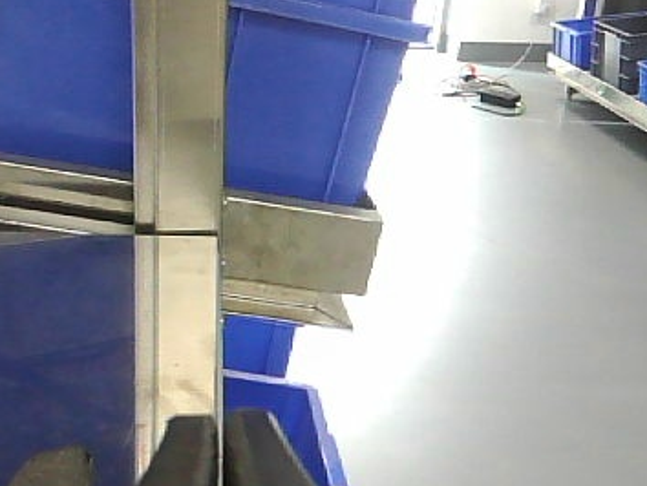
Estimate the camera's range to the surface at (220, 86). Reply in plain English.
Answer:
0.60 m or so.
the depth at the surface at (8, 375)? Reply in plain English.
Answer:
Somewhere near 0.44 m.
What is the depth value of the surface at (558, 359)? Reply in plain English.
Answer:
The camera is 2.34 m from the surface at (558, 359).
